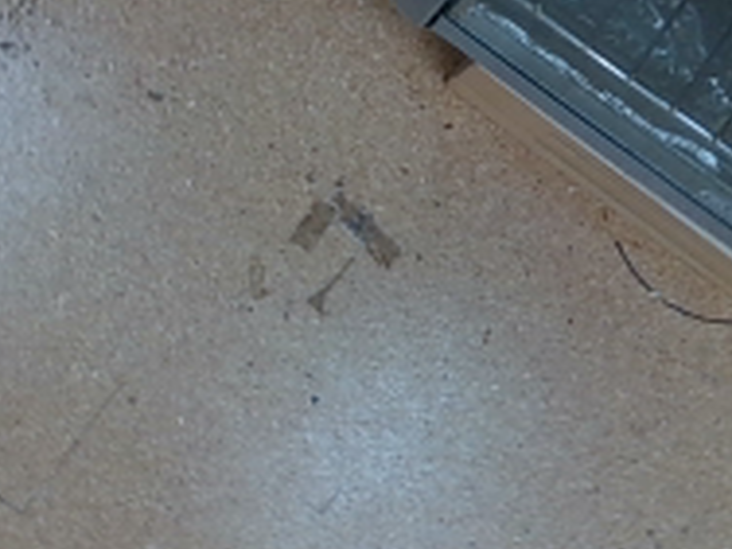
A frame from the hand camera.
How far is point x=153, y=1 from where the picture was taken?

Estimated at 20.3 in.

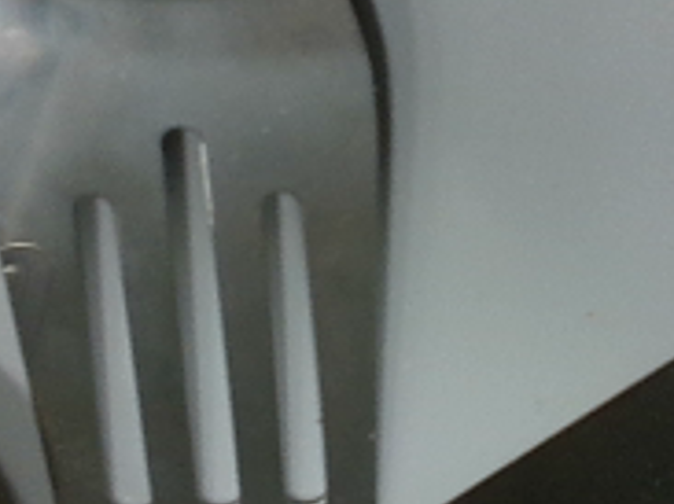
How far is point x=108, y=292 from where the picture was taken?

Estimated at 5.3 in.

